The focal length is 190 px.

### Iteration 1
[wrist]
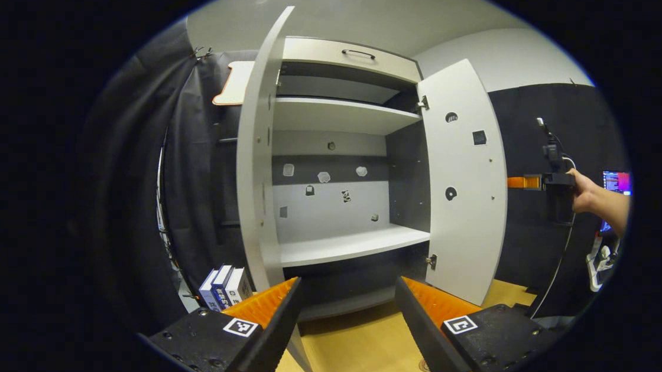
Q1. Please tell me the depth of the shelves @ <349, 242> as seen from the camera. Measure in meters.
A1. 0.532

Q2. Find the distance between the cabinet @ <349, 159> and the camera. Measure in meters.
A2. 0.748

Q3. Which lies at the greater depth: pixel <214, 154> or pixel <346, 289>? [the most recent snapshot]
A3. pixel <214, 154>

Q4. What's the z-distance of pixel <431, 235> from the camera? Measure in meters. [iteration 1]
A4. 0.518


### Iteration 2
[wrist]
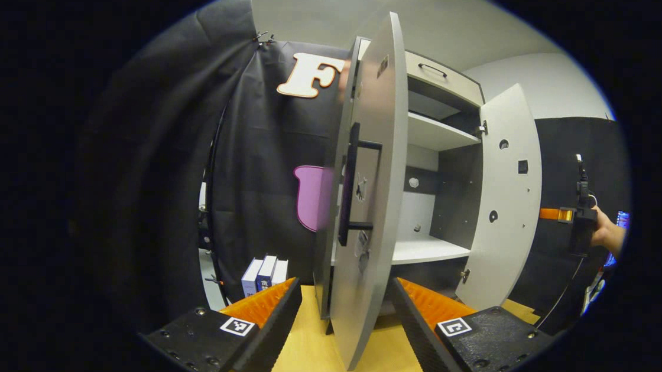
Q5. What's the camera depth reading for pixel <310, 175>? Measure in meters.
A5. 0.720

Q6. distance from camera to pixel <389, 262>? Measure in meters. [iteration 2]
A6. 0.162

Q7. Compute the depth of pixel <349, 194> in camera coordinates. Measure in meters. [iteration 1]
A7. 0.736

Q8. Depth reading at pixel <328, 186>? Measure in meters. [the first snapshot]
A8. 0.715

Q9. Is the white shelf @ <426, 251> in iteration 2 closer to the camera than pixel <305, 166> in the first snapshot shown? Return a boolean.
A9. True

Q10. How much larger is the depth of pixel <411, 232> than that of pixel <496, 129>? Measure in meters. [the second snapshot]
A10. 0.312

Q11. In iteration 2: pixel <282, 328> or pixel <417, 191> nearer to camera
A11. pixel <282, 328>

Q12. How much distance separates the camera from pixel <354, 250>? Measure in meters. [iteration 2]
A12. 0.248

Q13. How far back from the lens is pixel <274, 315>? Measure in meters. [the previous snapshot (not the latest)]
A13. 0.081

